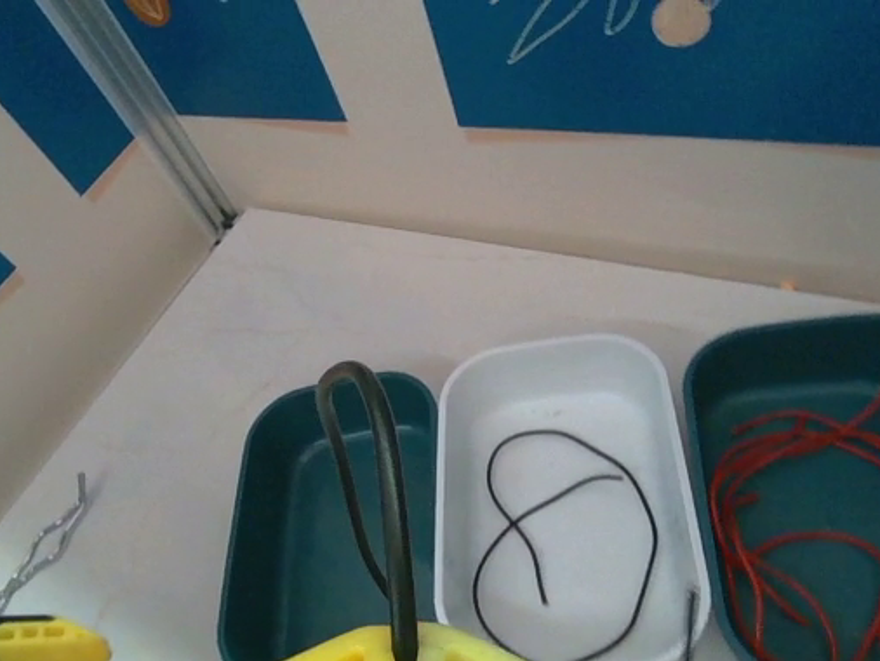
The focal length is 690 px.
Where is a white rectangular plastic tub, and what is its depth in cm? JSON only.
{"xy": [597, 387], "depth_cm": 54.1}
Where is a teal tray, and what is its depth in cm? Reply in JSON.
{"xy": [300, 587], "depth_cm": 54.5}
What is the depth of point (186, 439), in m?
0.678
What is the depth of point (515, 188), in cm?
62.6
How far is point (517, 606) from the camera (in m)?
0.479
